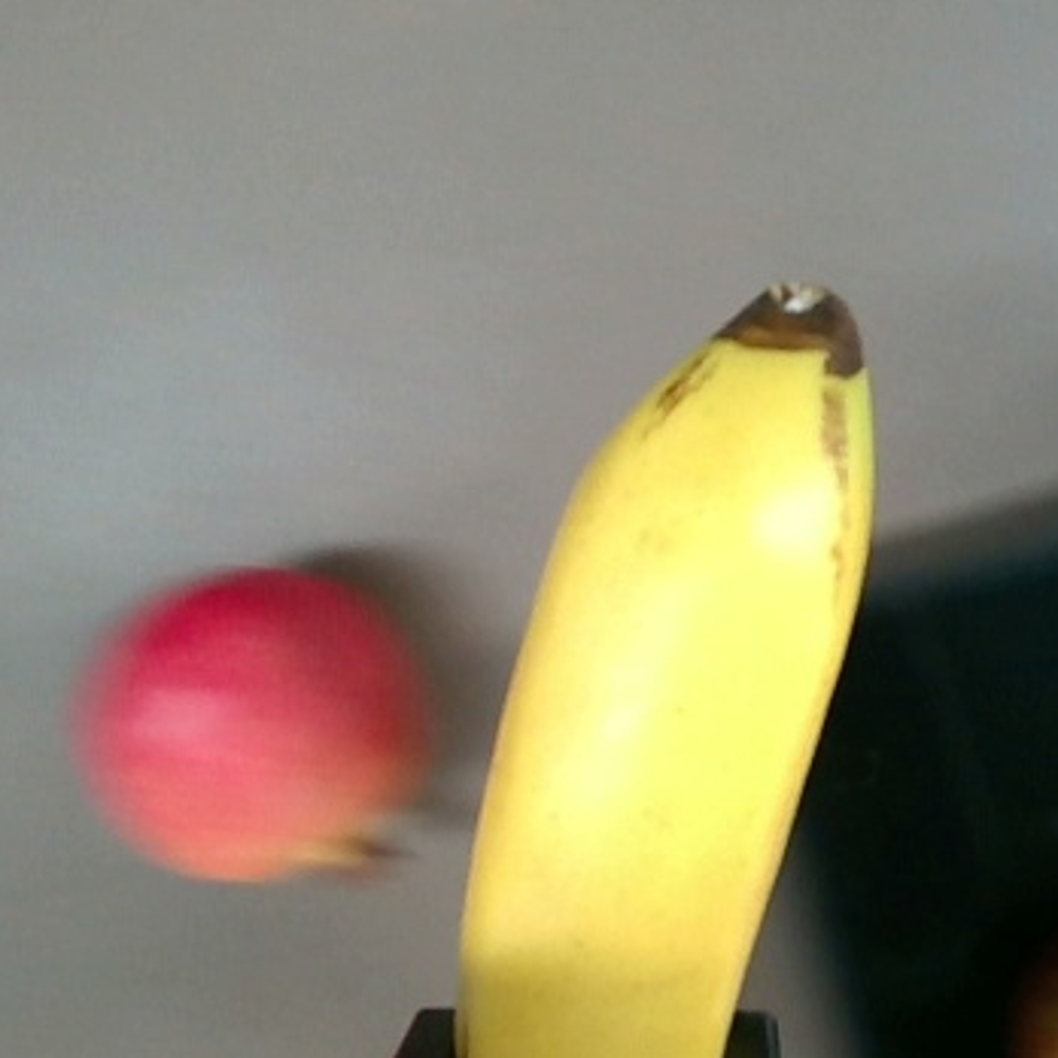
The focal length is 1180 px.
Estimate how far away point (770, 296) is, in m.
0.13
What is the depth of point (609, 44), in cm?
29.3
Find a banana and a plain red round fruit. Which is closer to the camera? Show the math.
Banana: at (664, 846), depth ≈ 12.6 cm
Plain red round fruit: at (253, 728), depth ≈ 26.8 cm
Compare the depths: 12.6 < 26.8
Closer: banana
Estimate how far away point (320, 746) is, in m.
0.27
